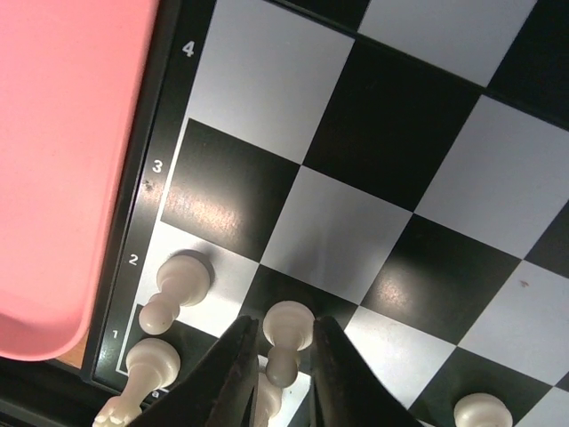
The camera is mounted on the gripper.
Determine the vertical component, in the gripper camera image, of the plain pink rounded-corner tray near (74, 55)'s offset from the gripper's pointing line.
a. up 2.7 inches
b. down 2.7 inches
a
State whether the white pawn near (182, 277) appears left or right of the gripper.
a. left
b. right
a
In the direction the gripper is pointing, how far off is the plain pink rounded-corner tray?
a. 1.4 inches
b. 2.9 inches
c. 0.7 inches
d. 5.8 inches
a
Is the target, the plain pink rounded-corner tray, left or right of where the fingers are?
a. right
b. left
b
